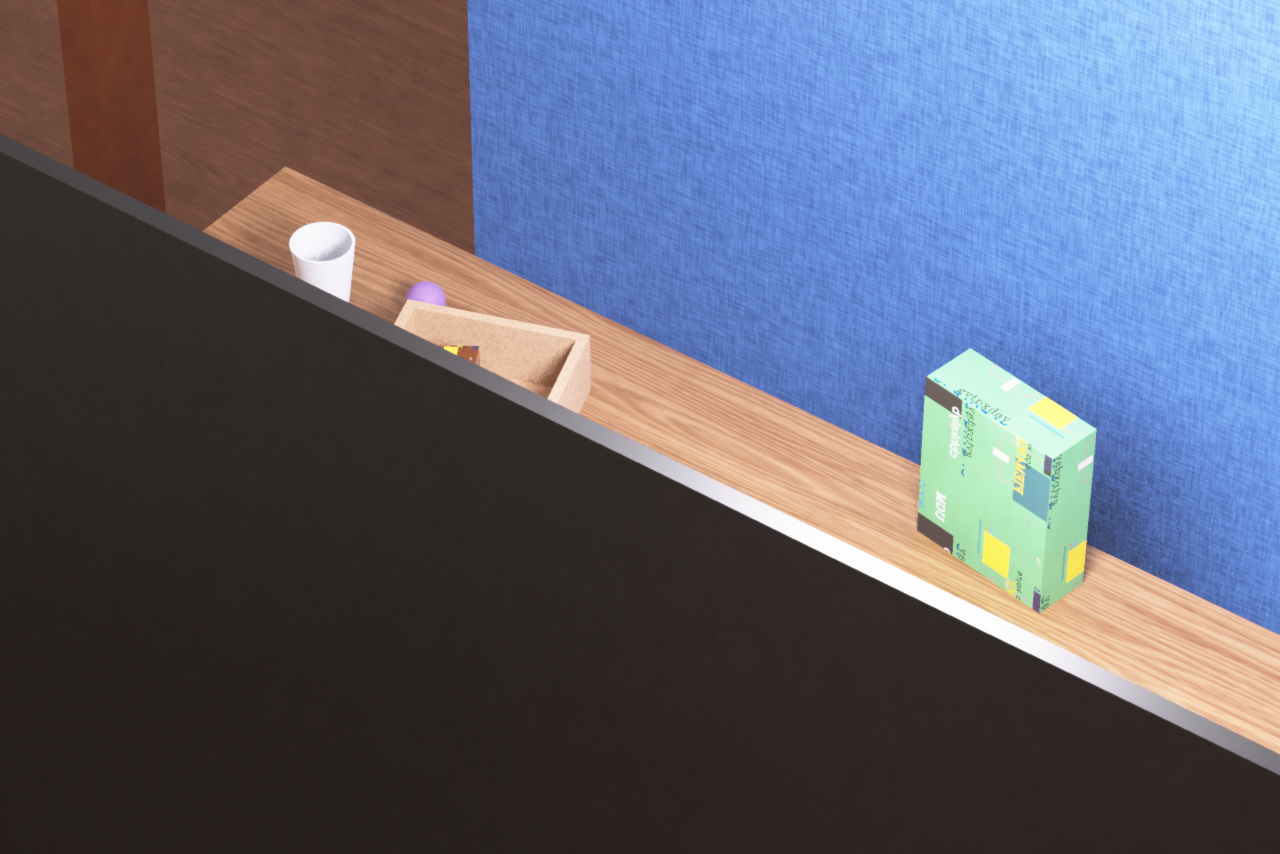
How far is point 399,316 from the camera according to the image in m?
4.686

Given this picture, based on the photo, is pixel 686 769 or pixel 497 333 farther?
pixel 497 333

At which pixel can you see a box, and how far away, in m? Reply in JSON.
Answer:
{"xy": [1005, 479], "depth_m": 4.394}

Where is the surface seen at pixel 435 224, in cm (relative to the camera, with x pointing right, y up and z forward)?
(-29.1, 28.8, 639.4)

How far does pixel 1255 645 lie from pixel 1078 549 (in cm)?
19.7

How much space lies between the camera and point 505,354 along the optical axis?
470.0 cm

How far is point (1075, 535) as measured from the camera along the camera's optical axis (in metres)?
4.431

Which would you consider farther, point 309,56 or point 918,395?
point 309,56

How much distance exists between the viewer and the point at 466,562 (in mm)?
3980

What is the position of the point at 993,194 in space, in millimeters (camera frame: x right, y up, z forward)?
(381, 251, 4848)

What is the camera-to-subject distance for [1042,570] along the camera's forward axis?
441.9cm

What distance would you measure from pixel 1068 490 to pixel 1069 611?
14.9 centimetres

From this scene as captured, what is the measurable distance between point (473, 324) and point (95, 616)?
54.2 cm

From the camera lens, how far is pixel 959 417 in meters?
4.403

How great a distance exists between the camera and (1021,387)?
4.401 metres

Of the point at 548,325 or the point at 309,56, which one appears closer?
the point at 548,325

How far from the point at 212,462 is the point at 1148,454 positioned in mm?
1235

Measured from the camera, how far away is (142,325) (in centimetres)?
408.3
